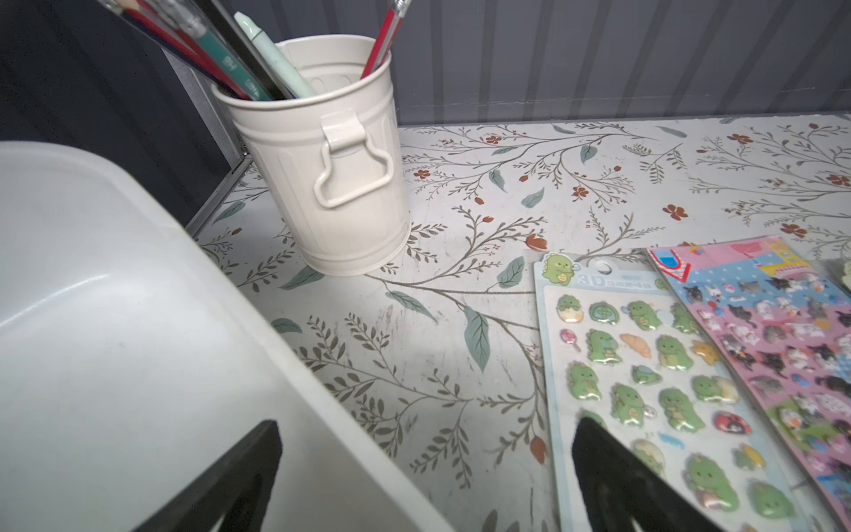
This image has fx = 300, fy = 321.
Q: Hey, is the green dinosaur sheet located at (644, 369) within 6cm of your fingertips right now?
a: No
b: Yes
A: a
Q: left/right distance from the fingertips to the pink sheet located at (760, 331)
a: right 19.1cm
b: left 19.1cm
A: a
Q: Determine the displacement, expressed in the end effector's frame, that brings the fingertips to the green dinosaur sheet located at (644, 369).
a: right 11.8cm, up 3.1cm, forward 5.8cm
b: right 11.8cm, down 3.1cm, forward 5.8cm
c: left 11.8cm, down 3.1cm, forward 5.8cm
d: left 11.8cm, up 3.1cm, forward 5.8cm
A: b
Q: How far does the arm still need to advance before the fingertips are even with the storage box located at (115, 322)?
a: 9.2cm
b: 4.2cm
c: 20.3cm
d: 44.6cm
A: b
